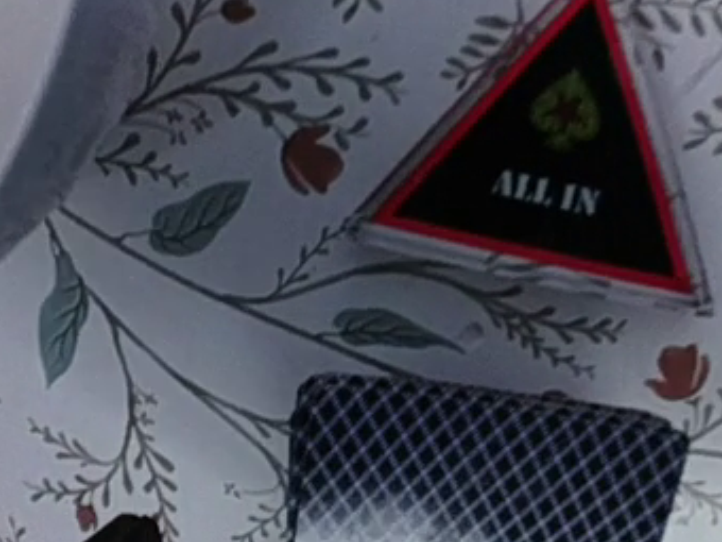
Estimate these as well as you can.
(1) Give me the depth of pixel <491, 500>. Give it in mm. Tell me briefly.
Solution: 115 mm from the camera.
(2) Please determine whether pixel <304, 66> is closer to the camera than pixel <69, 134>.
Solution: no
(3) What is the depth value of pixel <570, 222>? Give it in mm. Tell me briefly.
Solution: Looks like 123 mm.
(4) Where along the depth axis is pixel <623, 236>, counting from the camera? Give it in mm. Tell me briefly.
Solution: It's about 122 mm away.
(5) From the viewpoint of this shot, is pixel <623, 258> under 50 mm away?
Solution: no
